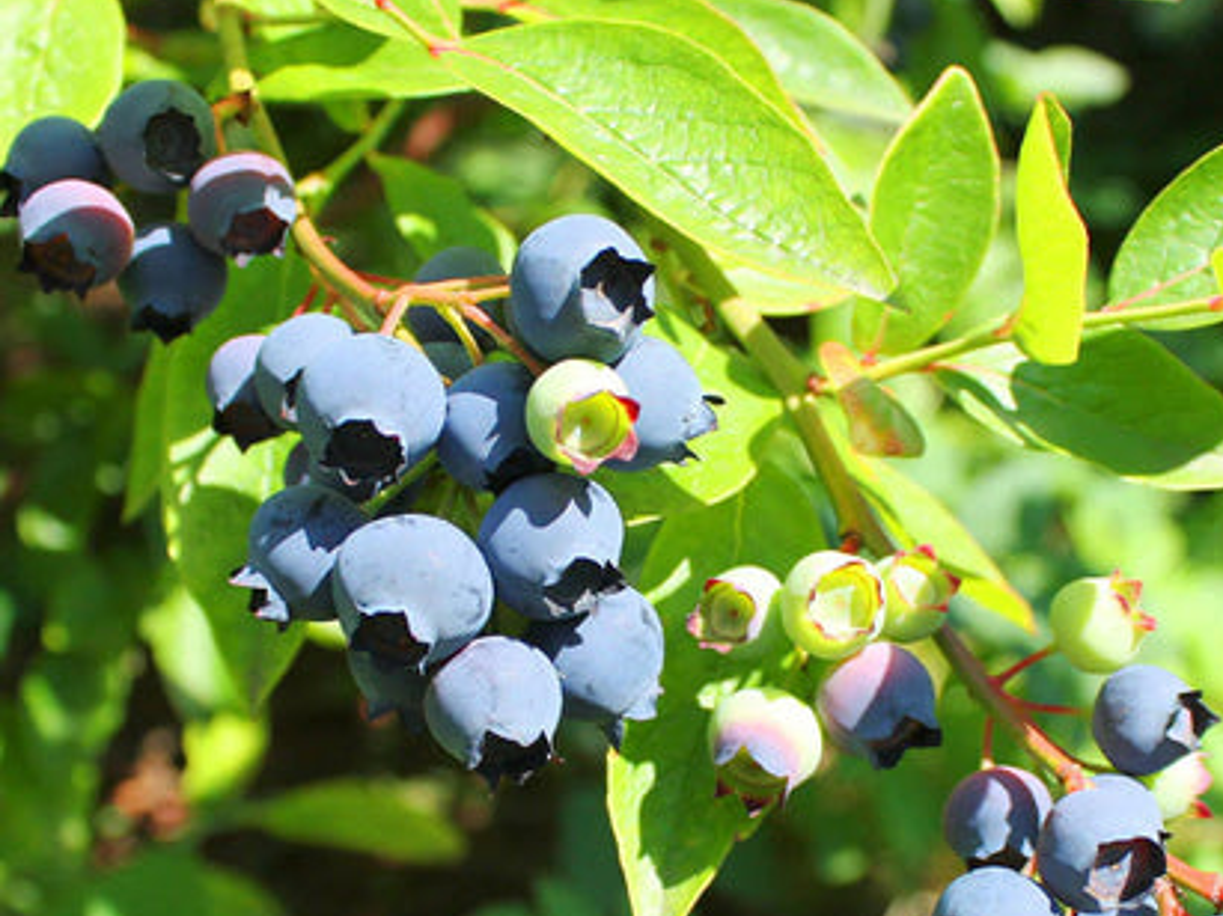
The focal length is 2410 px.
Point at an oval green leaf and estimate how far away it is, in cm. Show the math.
Location: (679, 144)
Endpoints: (483, 37), (888, 269)
Size in the image = √((888 - 483)² + (269 - 37)²) = 467 px
Physical size ≈ 4.3 cm
Distance = focal length · physical size / size in the image = 2410 · 4.3 / 467 = 22.2 cm
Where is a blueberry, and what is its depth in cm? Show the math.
Location: (370, 408)
Endpoints: (343, 477), (397, 340)
Size in the image = √((397 - 343)² + (477 - 340)²) = 147 px
Physical size ≈ 1.3 cm
Distance = focal length · physical size / size in the image = 2410 · 1.3 / 147 = 21.3 cm
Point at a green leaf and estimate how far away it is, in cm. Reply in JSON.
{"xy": [673, 742], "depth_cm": 24.2}
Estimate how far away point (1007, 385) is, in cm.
25.3
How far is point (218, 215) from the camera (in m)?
0.234
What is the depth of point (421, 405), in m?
0.211
